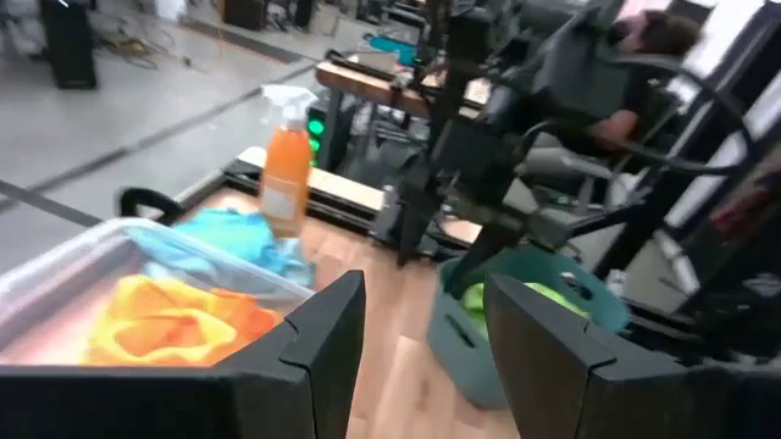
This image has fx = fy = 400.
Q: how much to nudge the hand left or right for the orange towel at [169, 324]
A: left 0.220 meters
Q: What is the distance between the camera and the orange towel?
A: about 0.365 meters
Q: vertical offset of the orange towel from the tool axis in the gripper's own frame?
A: down 0.159 meters
